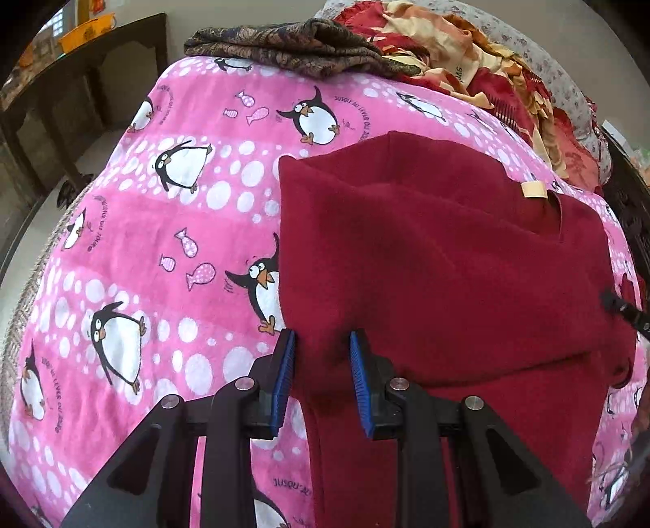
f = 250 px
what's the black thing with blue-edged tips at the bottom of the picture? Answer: a two-jaw gripper
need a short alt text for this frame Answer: A robot gripper reaches over a folded garment lying on a patterned bed.
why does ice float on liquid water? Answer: Water expands as it freezes, so ice is less dense than the liquid.
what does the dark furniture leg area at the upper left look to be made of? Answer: dark wood, by the look of it
In three-dimensional space, how far apart are the pink penguin-print blanket at pixel (163, 244) and the dark red fleece garment at pixel (447, 260)? Use inches. A rough figure will do. Format: JSON Answer: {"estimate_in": 7}
Estimate depth: the surface at (129, 252). Use inches. A rough figure will do. Format: JSON Answer: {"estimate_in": 5}
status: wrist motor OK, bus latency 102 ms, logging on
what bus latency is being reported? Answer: 102 ms
How far does the dark red fleece garment at pixel (447, 260) lie from the point of view of this shot? Use inches. A rough figure will do. Format: JSON Answer: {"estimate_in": 5}
